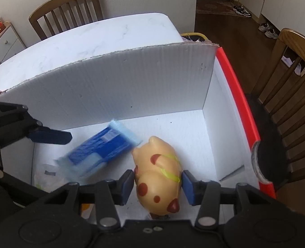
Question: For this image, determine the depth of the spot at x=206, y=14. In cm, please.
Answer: 178 centimeters

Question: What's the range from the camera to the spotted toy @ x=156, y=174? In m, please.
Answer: 0.13 meters

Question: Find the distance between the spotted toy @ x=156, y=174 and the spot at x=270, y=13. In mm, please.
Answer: 2385 millimeters

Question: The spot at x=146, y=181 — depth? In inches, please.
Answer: 5 inches

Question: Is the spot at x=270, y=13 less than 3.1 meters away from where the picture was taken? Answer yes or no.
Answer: Yes

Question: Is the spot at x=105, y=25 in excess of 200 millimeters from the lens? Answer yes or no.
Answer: Yes

